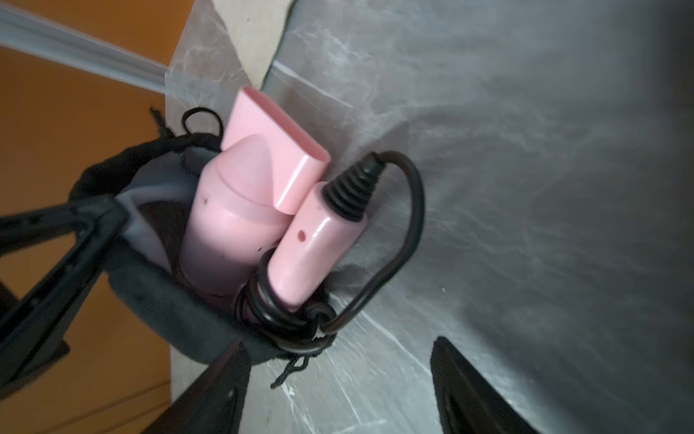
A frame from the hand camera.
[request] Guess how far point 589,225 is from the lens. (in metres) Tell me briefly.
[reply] Roughly 0.081 m.
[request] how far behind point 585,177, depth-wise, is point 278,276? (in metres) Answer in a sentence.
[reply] I'd say 0.049 m.
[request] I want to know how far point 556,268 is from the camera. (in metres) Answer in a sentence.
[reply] I'd say 0.086 m.
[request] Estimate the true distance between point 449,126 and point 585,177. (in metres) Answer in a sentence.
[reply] I'd say 0.052 m.
